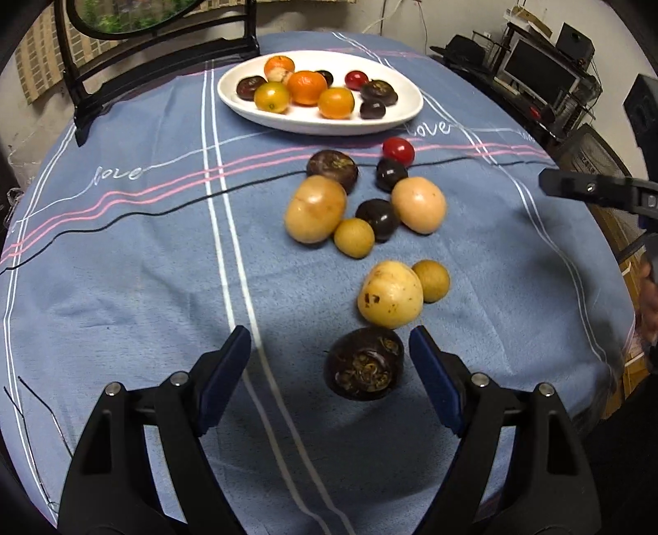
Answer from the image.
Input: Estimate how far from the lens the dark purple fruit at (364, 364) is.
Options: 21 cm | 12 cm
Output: 12 cm
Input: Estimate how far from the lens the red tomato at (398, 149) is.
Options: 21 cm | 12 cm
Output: 21 cm
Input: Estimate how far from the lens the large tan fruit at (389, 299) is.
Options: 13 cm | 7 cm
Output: 13 cm
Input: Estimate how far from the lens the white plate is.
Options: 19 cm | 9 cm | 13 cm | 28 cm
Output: 19 cm
